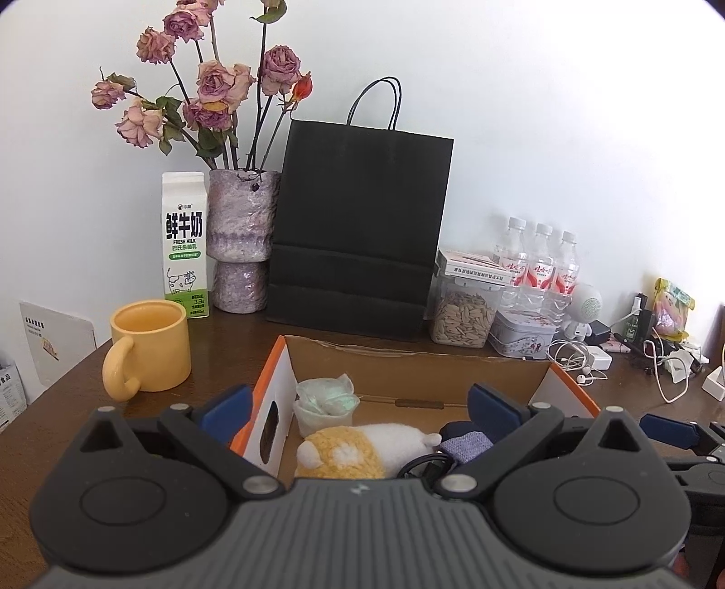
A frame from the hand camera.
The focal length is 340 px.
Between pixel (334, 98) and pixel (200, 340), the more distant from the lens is pixel (334, 98).
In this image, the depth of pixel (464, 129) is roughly 54.4 cm.
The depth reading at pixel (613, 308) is 64.2 cm.
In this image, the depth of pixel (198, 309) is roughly 51.0 cm.
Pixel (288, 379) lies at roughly 34.1 cm from the camera.
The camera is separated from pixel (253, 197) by 48.7 cm.
